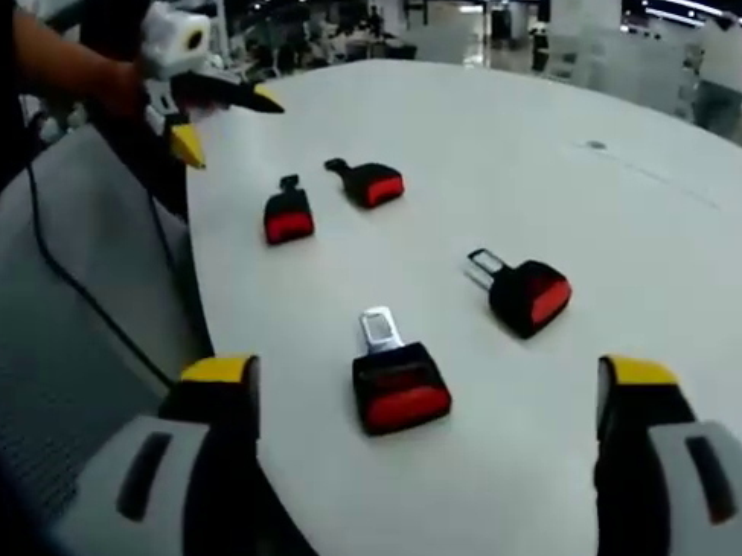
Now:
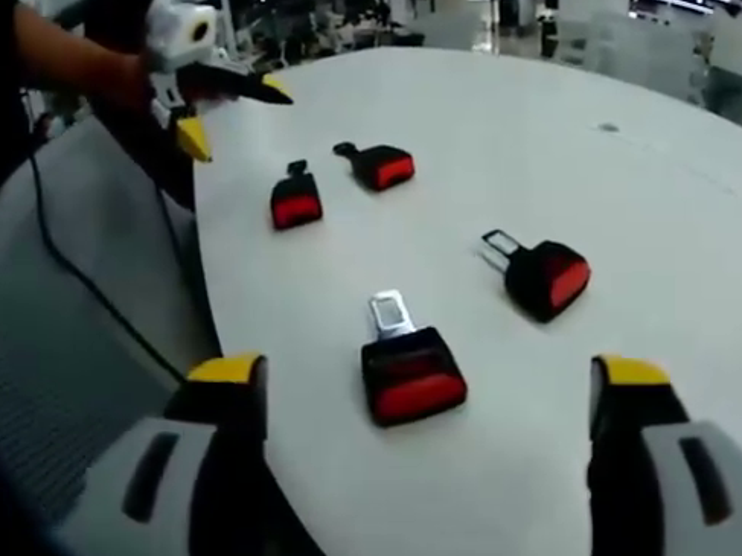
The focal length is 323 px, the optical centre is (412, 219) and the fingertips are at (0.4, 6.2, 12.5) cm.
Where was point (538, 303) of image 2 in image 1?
[520, 321]
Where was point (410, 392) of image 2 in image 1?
[398, 403]
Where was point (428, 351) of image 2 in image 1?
[416, 364]
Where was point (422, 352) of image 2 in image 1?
[410, 366]
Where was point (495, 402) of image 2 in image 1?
[479, 414]
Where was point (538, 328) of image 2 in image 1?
[520, 344]
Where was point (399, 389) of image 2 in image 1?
[388, 400]
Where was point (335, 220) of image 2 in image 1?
[327, 236]
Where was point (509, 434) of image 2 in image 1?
[492, 444]
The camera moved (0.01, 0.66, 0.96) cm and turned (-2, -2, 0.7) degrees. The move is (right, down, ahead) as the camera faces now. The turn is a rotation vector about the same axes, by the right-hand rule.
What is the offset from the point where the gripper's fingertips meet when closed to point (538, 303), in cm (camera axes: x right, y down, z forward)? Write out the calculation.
Same point in image 1: (520, 321)
Lens distortion: small
With the camera's turn undone = (520, 321) rotated by (2, 2, -0.7) degrees = (533, 309)
Shift in y = 309 − 303 = 6 px, too small to triangulate
Estimated depth ≈ 19.0 cm
Right of the camera ≈ 8.1 cm
Down from the camera ≈ 5.4 cm
From the fingertips = (right, down, depth) − fingertips = (8.1, 5.4, 19.0) − (0.4, 6.2, 12.5) = (7.7, -0.8, 6.5) cm
Between the fingers? no
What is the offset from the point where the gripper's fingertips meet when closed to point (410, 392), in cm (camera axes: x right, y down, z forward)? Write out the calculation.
Same point in image 1: (398, 403)
Lens distortion: too large to triangulate
Estimated depth ≈ 14.4 cm
Right of the camera ≈ -0.1 cm
Down from the camera ≈ 8.6 cm
From the fingertips = (right, down, depth) − fingertips = (-0.1, 8.6, 14.4) − (0.4, 6.2, 12.5) = (-0.5, 2.4, 1.9) cm
Between the fingers? no
